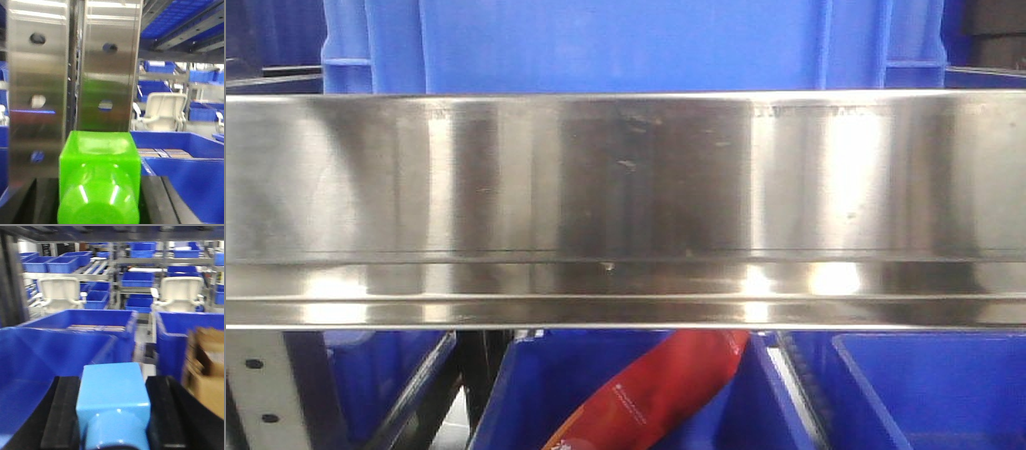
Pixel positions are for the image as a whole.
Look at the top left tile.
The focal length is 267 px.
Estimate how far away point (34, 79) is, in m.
0.211
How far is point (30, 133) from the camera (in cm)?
22.2
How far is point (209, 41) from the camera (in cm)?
86.4
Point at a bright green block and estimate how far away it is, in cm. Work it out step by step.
Position in the image: (98, 196)
Edges: (59, 194), (139, 197)
Span in the image = √((139 − 59)² + (197 − 194)²) = 80 px
Real span ≈ 3.0 cm
Depth = focal length × real span / span in the image = 267 × 3.0 / 80 = 10.0 cm
